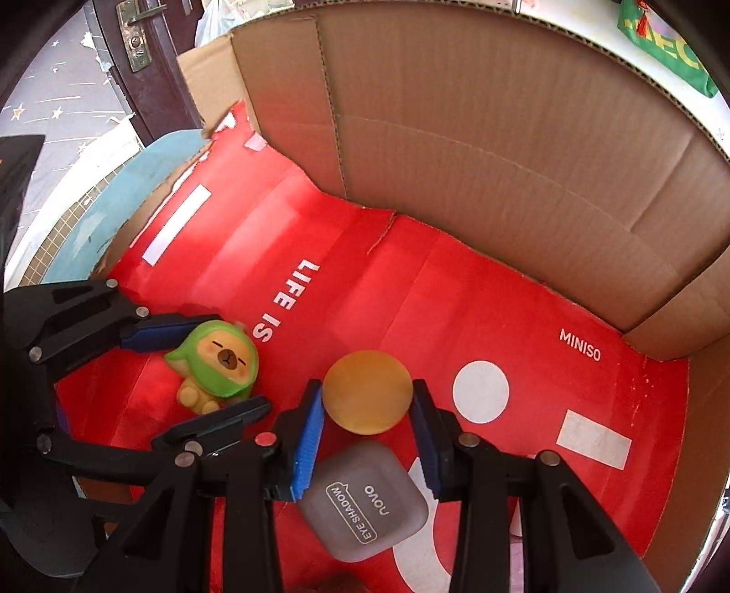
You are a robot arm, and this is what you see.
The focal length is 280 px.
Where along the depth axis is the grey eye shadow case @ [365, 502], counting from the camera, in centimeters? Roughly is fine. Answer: Measured from the camera, the grey eye shadow case @ [365, 502] is 9 centimeters away.
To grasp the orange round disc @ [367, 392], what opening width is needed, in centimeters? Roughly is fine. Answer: To grasp the orange round disc @ [367, 392], the gripper must open about 4 centimeters.
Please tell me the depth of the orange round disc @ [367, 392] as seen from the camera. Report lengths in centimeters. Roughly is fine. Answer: The distance from the camera to the orange round disc @ [367, 392] is 11 centimeters.
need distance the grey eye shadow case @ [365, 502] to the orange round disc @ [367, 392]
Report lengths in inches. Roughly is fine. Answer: The grey eye shadow case @ [365, 502] and the orange round disc @ [367, 392] are 2 inches apart.
